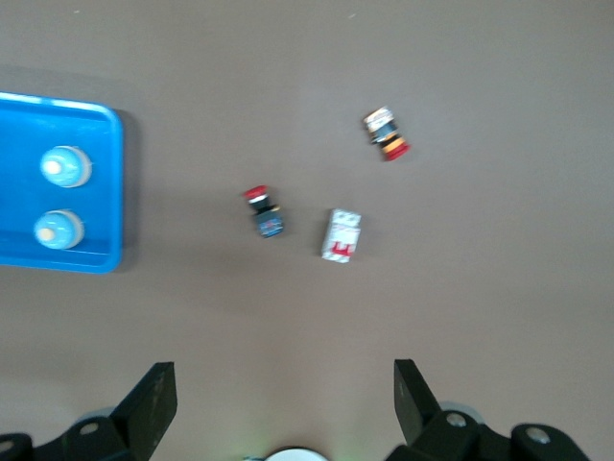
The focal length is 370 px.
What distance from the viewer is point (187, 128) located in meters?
0.575

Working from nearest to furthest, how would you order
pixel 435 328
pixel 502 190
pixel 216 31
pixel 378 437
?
pixel 216 31 → pixel 502 190 → pixel 435 328 → pixel 378 437

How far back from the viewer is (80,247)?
0.610 meters

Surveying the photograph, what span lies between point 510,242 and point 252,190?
0.437 metres

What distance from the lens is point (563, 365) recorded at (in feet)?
2.196

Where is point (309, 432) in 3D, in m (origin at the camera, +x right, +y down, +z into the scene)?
(0.000, 0.376, 0.692)

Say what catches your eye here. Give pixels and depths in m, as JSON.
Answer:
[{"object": "tray", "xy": [106, 192], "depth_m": 0.593}]

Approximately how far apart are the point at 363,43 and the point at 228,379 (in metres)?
0.604

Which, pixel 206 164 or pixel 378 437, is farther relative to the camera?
pixel 378 437

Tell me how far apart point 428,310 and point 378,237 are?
0.523 feet

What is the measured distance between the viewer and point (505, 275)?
632 mm

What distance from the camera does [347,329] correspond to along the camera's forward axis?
2.130 ft

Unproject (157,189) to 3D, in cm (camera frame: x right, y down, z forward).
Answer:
(-24.3, -6.8, 59.4)

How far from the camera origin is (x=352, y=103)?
1.873 feet

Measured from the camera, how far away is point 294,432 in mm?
691

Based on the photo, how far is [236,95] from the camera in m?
0.567

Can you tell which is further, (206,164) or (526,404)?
(526,404)

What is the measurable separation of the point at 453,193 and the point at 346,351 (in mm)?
327
